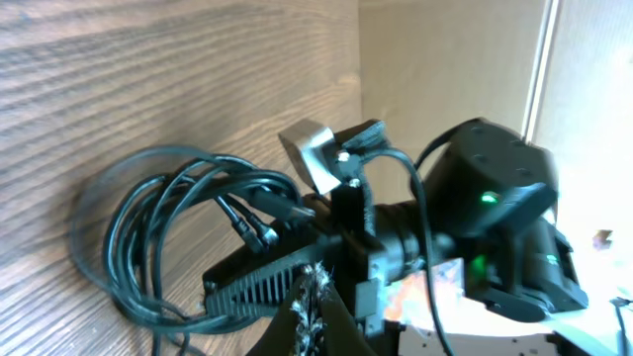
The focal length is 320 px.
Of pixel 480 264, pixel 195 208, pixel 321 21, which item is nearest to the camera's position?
pixel 480 264

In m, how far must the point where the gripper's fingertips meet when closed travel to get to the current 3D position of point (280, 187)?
0.117

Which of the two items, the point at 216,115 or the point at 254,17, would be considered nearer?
the point at 216,115

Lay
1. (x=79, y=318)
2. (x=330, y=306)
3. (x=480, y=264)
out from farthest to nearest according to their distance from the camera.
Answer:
(x=480, y=264)
(x=79, y=318)
(x=330, y=306)

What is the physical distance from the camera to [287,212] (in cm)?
21.0

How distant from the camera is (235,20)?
0.307 metres

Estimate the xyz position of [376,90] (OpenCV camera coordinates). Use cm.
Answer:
(15.3, -22.9, 83.4)

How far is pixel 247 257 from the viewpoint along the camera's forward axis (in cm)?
20.5

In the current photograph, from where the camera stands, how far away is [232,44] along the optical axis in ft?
0.997

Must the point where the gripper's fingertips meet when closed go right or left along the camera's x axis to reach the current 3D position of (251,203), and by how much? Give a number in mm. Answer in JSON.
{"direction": "left", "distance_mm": 40}

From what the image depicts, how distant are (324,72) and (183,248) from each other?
1.385ft

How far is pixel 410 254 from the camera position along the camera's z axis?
0.753 ft

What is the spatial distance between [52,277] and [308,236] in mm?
137

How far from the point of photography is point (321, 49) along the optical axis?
0.552 meters

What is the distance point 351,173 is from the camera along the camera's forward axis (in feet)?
0.635

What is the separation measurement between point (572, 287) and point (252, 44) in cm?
35.7

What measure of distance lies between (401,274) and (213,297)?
13.0 centimetres

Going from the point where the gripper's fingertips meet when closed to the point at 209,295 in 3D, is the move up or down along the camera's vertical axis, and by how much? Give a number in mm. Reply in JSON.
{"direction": "down", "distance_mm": 35}

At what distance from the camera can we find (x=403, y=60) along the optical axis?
783mm

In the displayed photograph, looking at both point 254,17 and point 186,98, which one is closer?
point 186,98

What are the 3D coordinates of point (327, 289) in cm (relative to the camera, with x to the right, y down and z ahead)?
(0.3, 2.8, 8.2)

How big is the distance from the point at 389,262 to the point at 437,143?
8.9cm

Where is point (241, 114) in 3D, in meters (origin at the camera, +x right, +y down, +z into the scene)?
(-0.077, -0.066, 0.328)

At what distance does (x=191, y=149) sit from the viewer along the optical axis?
0.832 ft

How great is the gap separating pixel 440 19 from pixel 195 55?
0.651 metres

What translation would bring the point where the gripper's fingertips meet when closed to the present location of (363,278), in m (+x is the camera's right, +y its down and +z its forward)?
(0.028, 0.026, 0.096)

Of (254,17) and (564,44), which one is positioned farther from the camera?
(564,44)
